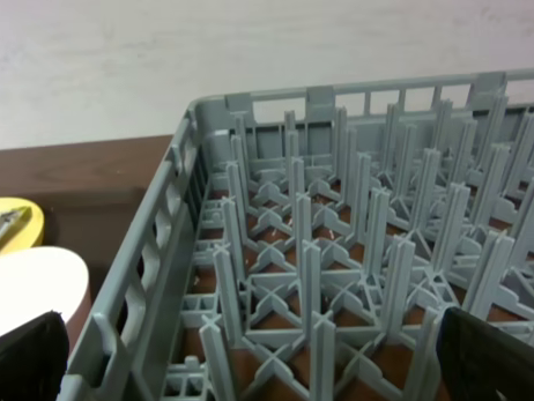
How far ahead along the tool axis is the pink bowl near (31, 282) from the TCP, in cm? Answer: 18.0 centimetres from the fingertips.
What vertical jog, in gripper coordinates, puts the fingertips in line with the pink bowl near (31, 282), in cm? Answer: Move the gripper 11.3 centimetres down.
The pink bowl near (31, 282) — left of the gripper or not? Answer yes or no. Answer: yes
